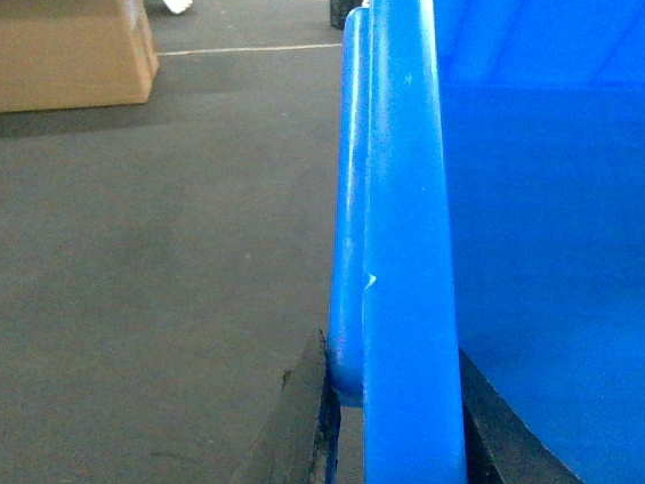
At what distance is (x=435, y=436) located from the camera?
0.06 metres

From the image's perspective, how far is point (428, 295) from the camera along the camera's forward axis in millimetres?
74

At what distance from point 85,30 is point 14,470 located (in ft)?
2.51

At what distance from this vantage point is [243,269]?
0.54 m

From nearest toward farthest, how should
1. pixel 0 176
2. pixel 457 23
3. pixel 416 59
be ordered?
pixel 416 59
pixel 457 23
pixel 0 176

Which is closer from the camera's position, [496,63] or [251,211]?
[496,63]

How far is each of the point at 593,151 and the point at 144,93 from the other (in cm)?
91.5

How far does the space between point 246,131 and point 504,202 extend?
2.176 ft

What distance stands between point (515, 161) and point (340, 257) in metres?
0.22

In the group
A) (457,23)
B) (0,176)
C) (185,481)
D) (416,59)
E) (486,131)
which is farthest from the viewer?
(0,176)

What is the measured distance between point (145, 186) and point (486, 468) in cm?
70.8

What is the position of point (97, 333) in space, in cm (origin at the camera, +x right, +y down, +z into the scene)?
(-22.4, 9.2, 46.8)

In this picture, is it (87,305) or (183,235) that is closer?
(87,305)

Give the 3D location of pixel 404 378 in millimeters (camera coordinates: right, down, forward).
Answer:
(12, 20, 68)

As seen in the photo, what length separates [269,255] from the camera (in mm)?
557

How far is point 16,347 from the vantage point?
455 mm

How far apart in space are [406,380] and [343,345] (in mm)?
16

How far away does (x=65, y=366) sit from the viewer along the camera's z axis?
1.422 ft

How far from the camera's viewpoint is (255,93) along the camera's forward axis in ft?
3.33

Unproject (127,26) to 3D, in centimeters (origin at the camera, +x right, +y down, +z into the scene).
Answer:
(-36.8, -40.8, 88.0)

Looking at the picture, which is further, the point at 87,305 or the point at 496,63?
the point at 87,305

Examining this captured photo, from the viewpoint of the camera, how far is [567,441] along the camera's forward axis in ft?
0.68

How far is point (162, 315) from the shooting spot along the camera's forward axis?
19.19 inches
